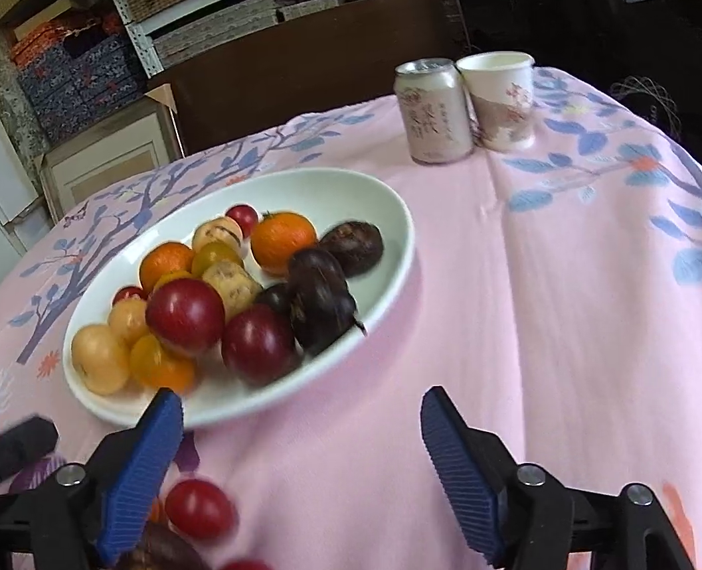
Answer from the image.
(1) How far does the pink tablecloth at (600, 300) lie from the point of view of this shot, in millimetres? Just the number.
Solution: 192
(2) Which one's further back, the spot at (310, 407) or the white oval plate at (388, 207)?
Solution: white oval plate at (388, 207)
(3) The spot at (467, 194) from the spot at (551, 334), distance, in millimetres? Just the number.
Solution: 157
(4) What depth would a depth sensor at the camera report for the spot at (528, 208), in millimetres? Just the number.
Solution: 271
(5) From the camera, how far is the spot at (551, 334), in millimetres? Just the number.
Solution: 191
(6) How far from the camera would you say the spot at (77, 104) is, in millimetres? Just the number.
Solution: 1147
